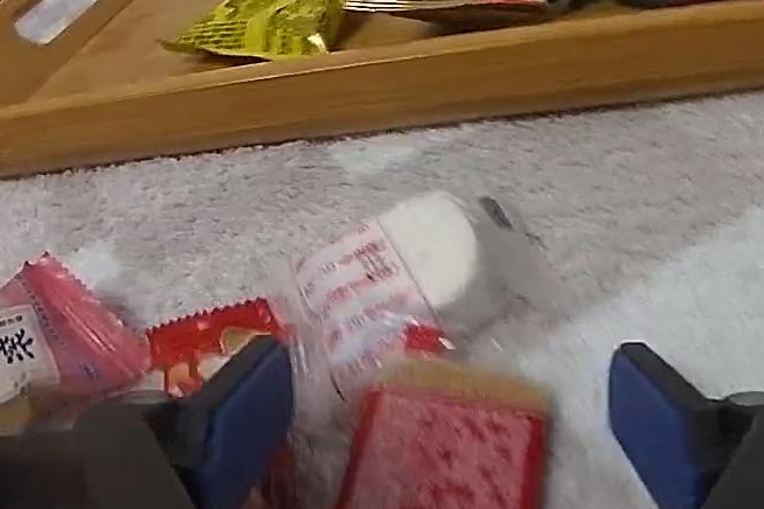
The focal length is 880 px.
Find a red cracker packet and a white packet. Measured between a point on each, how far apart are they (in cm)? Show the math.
Red cracker packet: pixel (440, 500), depth ≈ 14.3 cm
White packet: pixel (394, 266), depth ≈ 18.9 cm
Gap in the image plane ≈ 3.7 cm
Depth gap = 18.9 - 14.3 = 4.6 cm
Distance = √(gap in the image plane² + depth gap²) = √(3.7² + 4.6²) = 5.9 cm
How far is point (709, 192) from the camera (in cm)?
21.7
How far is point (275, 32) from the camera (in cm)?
31.3
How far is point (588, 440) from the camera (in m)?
0.162
